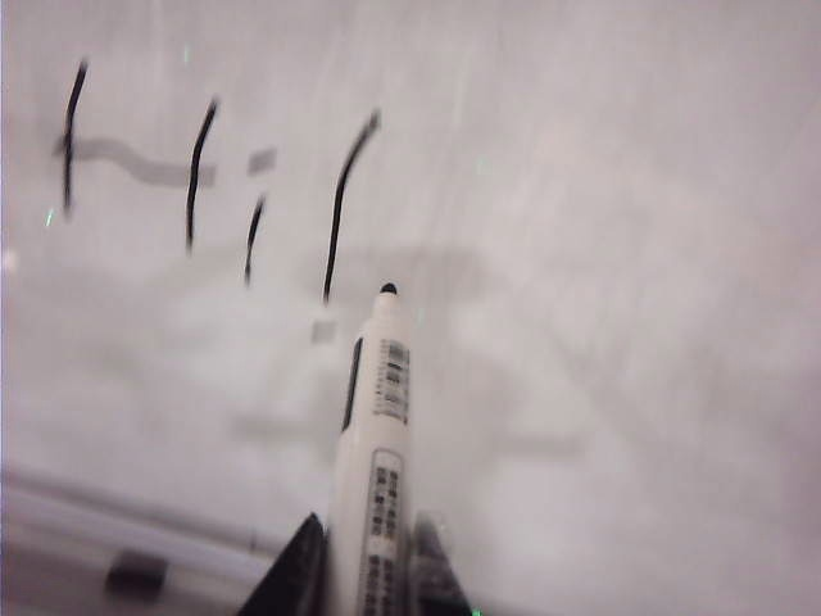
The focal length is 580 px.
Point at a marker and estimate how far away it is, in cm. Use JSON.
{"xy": [366, 557], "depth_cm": 8.9}
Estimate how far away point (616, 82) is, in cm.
21.0
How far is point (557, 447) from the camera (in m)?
0.306
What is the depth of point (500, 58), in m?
0.211
